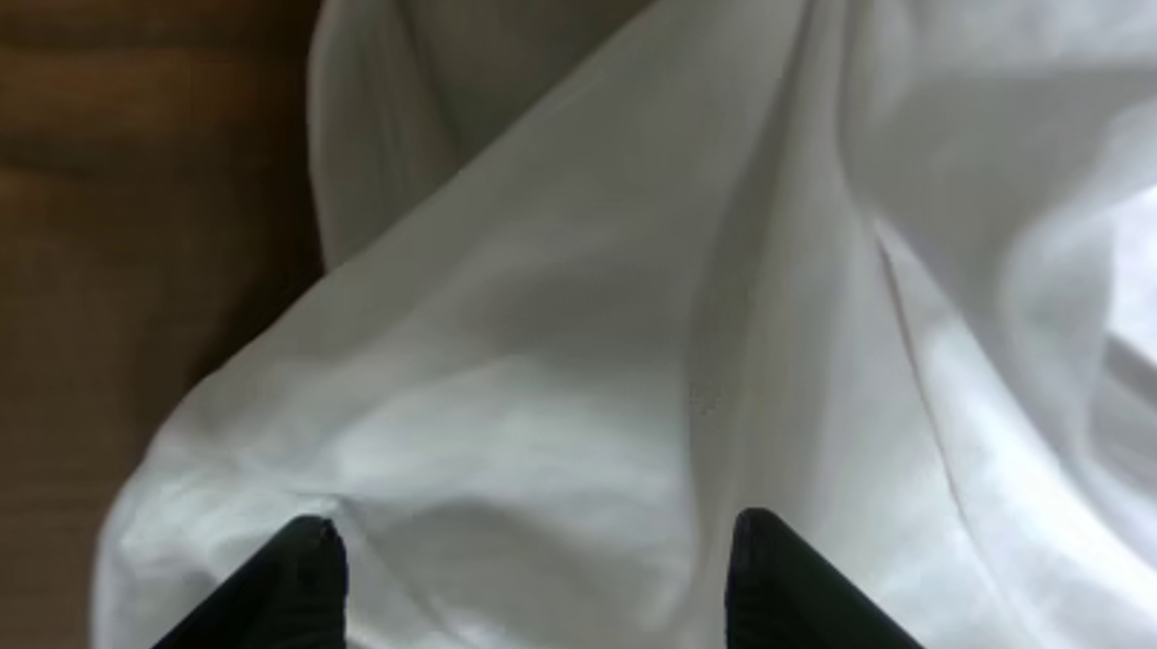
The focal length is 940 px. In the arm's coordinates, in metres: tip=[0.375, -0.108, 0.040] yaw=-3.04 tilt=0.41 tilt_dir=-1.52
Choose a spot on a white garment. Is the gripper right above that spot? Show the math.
White garment: at (872, 59)
Where the gripper would land: (499, 465)
Offset right in the picture: about 0.051 m
Offset up in the picture: about 0.055 m
Picture right, in the arm's axes = (cos(yaw), sin(yaw)) = (cos(-3.04), sin(-3.04)) = (-0.995, -0.101)
Picture up, in the arm's axes = (-sin(yaw), cos(yaw)) = (0.101, -0.995)
Move = offset right * picture right + offset up * picture up = 0.051 * (-0.995, -0.101) + 0.055 * (0.101, -0.995) = (-0.045, -0.060) m
New position = tip + move = (0.375, -0.108) + (-0.045, -0.060) = (0.330, -0.168) m
Distance to move = sqrt((-0.045)^2 + (-0.060)^2) = 0.075 m
Lined up (within 0.02 m)? 0.075 >= 0.02, so no
